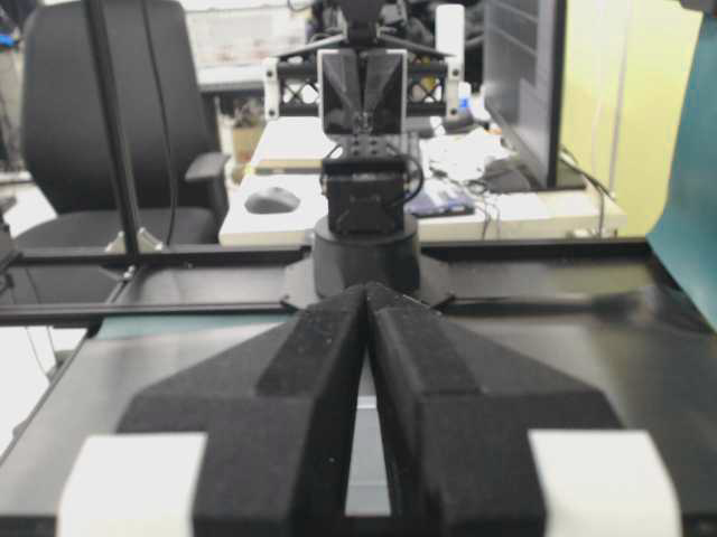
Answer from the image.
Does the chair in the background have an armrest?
Yes, an armrest can be seen on the side of the chair.
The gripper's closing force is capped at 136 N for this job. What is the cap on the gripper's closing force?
136 N
Depth-wise, point (210, 402) or the dark monitor at pixel (525, 78): which comes first?
point (210, 402)
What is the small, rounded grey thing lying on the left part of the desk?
It looks like a computer mouse.
how far between the dark monitor at pixel (525, 78) and the black office chair at pixel (70, 112)
In meters, please. Round it. Leave out the unit.
1.16
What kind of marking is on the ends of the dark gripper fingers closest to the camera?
Each finger has a plain white, squarish patch near its end.
